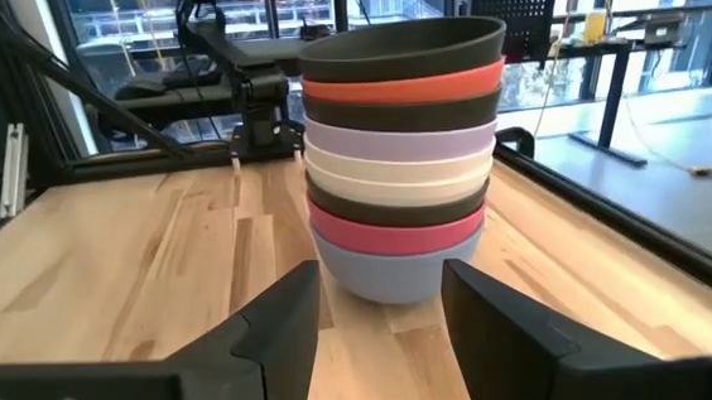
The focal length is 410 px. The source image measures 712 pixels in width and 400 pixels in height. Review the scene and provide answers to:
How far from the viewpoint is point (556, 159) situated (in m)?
2.91

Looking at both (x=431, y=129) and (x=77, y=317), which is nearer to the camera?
(x=431, y=129)

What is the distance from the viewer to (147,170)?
0.69 m

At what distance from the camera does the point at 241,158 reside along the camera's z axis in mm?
708

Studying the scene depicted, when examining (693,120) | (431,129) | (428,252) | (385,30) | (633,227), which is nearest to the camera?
(431,129)

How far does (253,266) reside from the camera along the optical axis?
418 millimetres

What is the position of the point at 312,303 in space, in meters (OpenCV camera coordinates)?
(-0.009, 0.022, 0.088)

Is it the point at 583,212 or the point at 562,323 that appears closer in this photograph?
the point at 562,323

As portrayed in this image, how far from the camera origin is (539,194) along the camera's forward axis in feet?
1.74

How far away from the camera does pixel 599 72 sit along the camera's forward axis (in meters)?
3.72

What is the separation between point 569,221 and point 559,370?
18.14 inches

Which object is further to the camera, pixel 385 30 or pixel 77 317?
pixel 77 317

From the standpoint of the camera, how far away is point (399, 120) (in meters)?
0.24

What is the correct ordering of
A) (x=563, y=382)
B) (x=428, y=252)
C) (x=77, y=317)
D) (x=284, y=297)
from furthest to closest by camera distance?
1. (x=77, y=317)
2. (x=428, y=252)
3. (x=284, y=297)
4. (x=563, y=382)

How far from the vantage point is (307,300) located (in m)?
0.08

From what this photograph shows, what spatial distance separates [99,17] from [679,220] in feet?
12.82

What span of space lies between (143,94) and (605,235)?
3.377 ft

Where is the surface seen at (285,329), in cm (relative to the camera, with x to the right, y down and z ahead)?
(-1.2, 2.2, 6.7)

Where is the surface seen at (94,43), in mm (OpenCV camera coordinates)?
(-1969, -1177, 3017)

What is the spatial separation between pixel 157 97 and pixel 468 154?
96.4 cm

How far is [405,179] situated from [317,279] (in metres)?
0.17

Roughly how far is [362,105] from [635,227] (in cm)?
35.6

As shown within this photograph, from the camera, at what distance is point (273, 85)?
2.199ft
